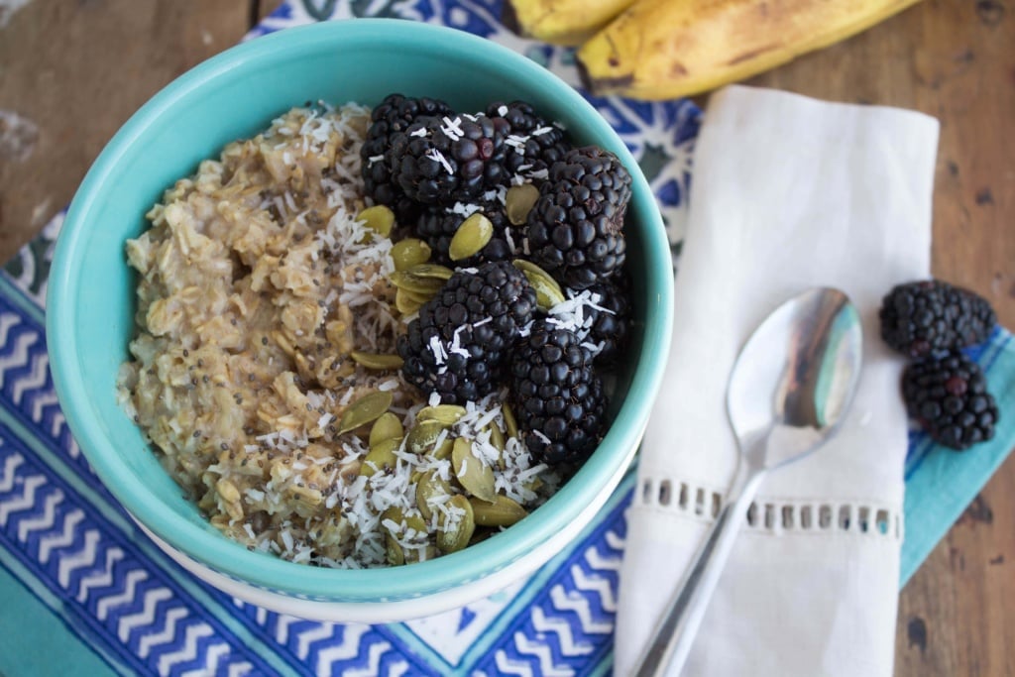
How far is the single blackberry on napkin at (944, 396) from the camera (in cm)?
44.2
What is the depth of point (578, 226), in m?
0.369
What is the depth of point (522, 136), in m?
0.388
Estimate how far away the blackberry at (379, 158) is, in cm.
39.5
